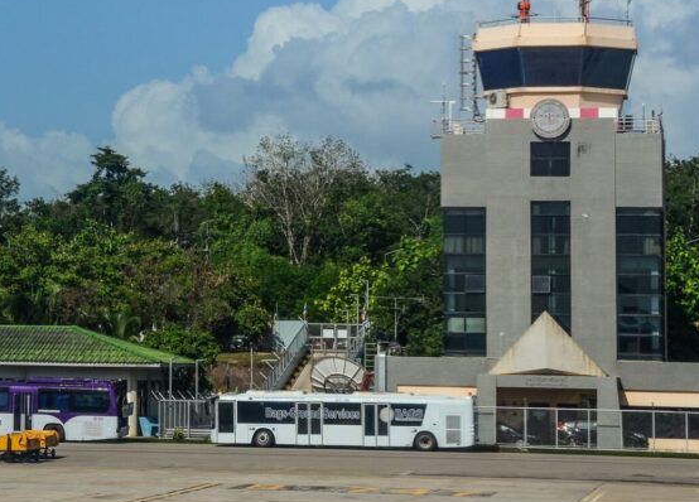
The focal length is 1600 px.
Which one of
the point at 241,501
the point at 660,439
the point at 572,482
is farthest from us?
the point at 660,439

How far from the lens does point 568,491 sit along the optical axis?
1904 inches

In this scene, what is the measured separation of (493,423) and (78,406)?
19.7 m

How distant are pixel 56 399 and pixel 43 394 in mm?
677

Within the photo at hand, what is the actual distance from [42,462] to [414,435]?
1922 centimetres

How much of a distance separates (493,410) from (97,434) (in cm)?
1876

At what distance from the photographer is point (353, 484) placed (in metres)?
48.7

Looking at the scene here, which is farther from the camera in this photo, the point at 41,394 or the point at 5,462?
the point at 41,394

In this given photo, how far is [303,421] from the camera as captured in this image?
7179 centimetres

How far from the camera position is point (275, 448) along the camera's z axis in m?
71.0

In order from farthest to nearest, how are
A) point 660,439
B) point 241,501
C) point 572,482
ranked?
point 660,439
point 572,482
point 241,501

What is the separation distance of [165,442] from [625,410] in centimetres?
2227

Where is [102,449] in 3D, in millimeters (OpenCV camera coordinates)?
(-10462, 8438, 67925)

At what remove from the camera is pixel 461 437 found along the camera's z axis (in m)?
71.6

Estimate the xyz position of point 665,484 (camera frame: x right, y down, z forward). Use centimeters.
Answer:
(1004, 744, 5240)

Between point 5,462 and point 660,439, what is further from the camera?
point 660,439

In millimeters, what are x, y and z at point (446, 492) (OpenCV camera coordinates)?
(2750, 6931, 46753)

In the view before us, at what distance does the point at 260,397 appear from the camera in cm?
7217

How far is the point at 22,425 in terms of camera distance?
74.4 meters

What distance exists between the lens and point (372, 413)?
71356 mm

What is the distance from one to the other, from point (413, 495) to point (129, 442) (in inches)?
1280

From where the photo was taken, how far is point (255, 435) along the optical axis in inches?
2837

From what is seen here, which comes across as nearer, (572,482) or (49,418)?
(572,482)
